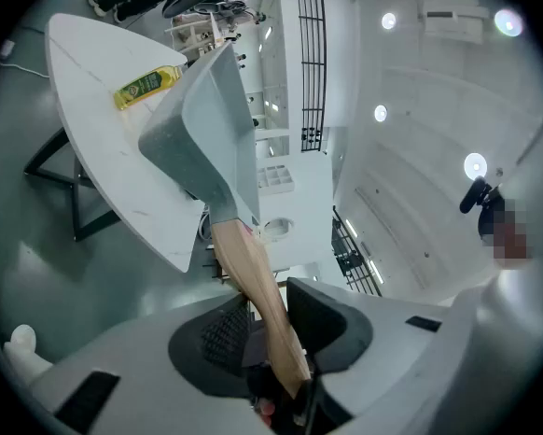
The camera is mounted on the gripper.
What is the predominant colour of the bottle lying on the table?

The bottle is predominantly yellow.

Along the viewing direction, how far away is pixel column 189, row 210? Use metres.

~0.51 m

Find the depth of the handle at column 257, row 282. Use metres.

~0.09 m

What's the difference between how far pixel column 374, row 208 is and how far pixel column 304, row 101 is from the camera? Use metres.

~1.09 m

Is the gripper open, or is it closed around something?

The gripper is closed around the handle of a pan.

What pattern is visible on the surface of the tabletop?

Faint, marble-like veins

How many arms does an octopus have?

An octopus has eight arms.

